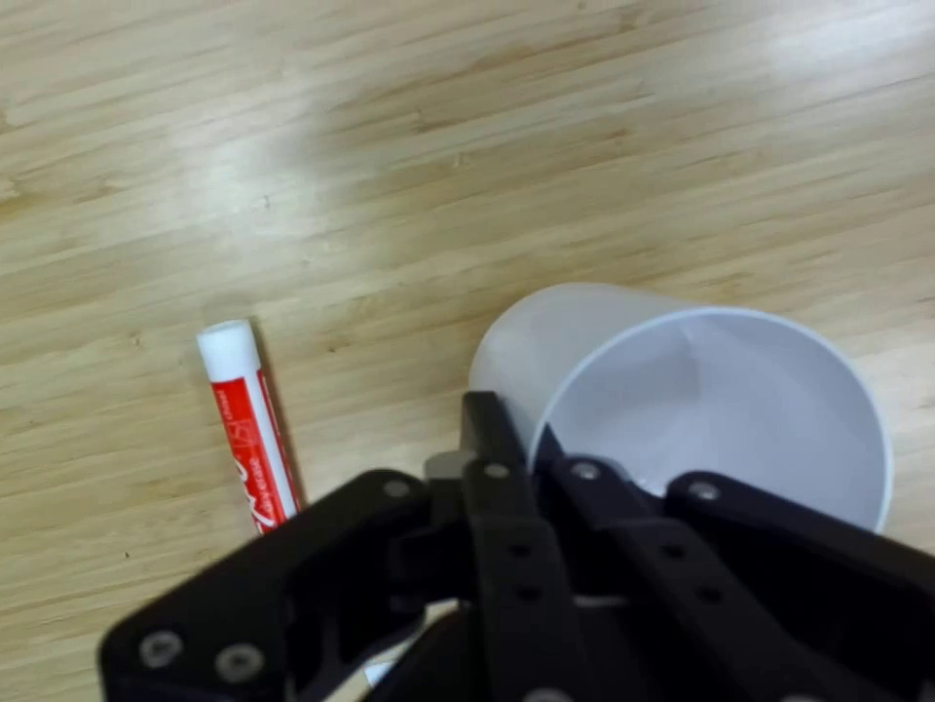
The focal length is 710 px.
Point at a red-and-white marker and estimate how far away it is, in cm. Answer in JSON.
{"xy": [225, 339], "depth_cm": 24.1}
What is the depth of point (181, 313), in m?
0.25
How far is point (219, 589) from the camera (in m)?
0.10
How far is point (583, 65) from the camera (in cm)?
22.8
